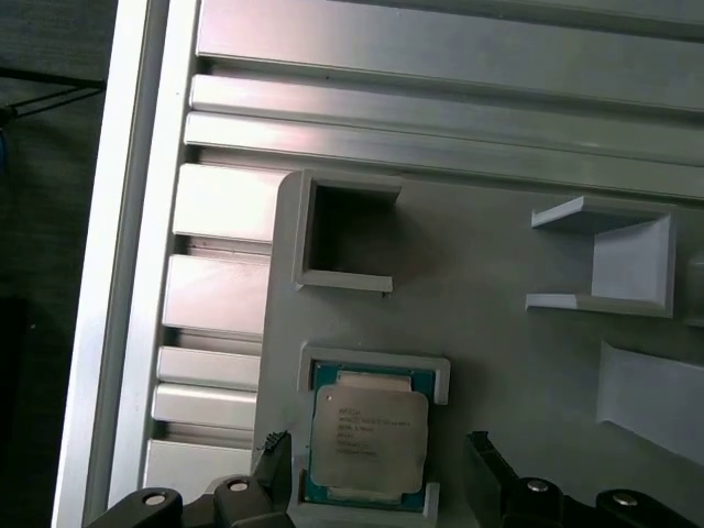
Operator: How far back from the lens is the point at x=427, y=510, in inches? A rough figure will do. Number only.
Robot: 7
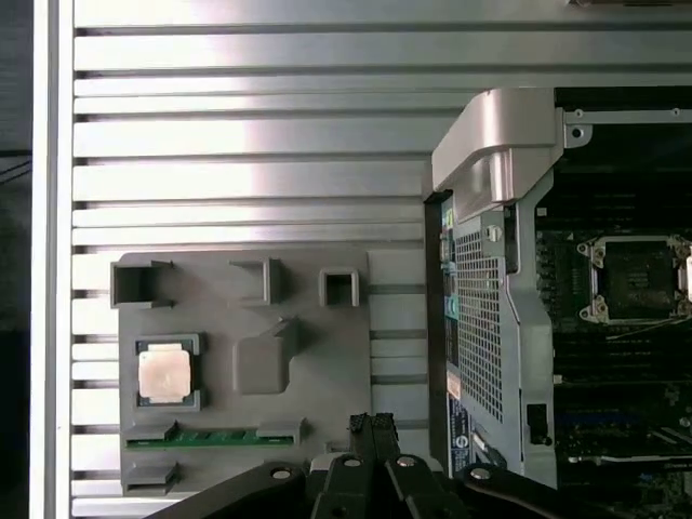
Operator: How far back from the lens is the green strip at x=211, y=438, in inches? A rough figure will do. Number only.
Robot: 14
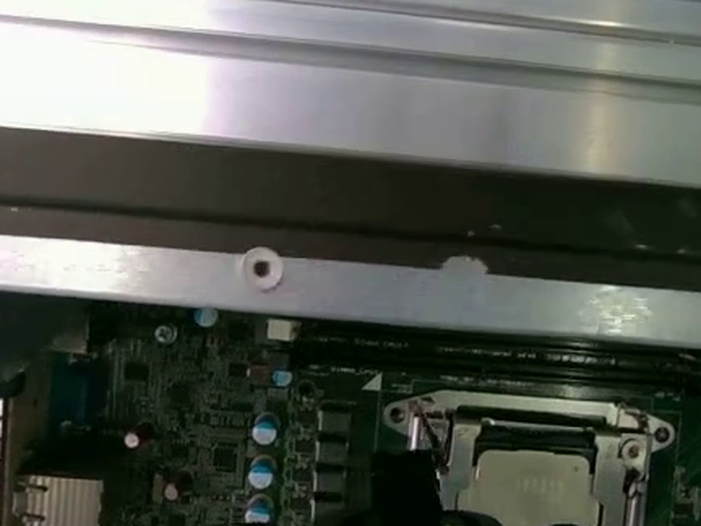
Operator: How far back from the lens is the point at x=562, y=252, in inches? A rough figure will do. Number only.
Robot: 3
